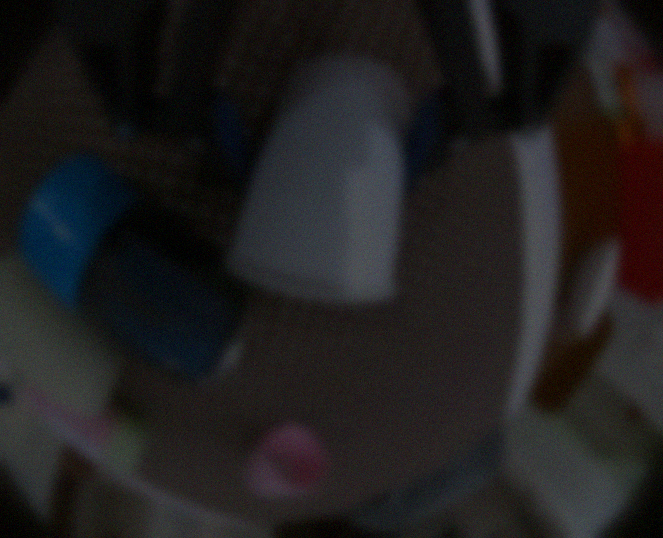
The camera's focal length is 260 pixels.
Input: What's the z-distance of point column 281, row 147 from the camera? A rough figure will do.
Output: ~81 mm
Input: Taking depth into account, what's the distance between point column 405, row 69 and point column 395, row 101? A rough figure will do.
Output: ~62 mm
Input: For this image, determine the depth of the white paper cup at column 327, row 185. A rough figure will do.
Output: ~75 mm
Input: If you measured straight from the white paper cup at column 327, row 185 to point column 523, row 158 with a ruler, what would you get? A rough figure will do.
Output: ~194 mm
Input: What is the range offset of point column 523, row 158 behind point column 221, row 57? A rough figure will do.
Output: ~64 mm
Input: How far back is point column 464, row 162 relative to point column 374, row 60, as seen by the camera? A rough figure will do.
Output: ~35 mm
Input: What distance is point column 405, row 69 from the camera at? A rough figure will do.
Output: ~116 mm
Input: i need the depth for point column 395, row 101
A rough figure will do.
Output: ~85 mm
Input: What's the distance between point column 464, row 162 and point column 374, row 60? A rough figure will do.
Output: ~88 mm
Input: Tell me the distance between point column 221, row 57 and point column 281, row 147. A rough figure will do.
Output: ~79 mm
